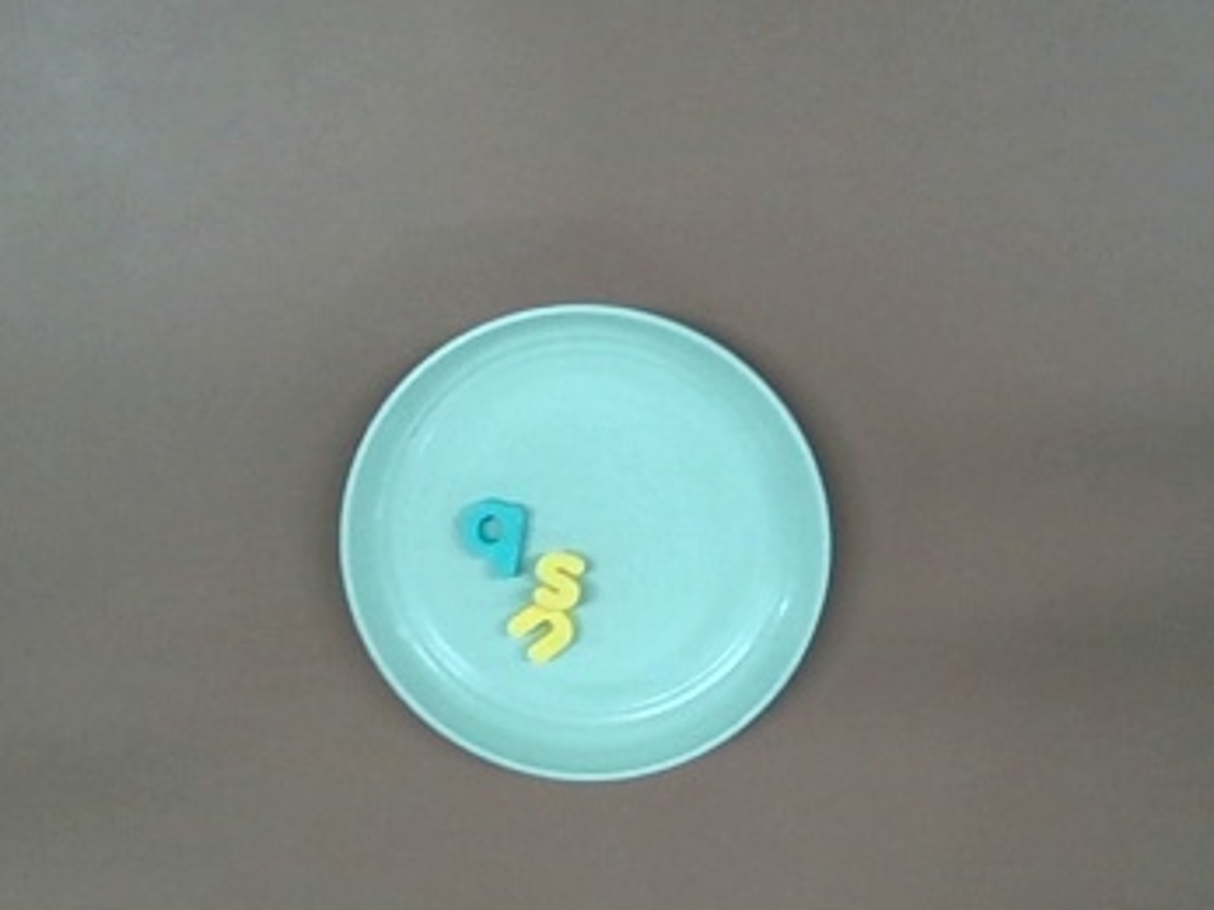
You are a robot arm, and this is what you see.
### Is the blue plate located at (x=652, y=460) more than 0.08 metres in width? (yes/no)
yes

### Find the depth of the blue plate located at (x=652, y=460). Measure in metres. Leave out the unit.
0.561

